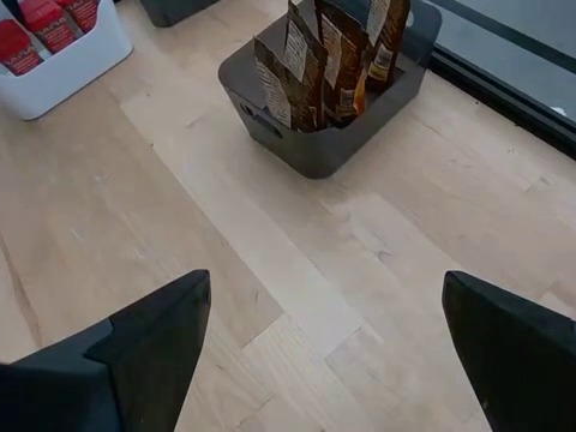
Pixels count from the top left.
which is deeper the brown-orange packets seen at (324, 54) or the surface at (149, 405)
My answer is the brown-orange packets seen at (324, 54).
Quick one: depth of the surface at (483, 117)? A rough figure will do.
I'd estimate 402 mm.
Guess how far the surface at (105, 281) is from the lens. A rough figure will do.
Approximately 377 mm.
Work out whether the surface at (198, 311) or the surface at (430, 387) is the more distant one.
The surface at (430, 387) is the farther one.
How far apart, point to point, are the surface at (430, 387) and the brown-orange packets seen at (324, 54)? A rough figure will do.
Just about 270 mm.
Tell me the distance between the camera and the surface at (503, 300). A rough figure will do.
The camera is 83 mm from the surface at (503, 300).
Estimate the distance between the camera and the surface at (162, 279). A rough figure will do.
Looks like 368 mm.
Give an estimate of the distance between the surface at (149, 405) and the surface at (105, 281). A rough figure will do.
Just about 343 mm.
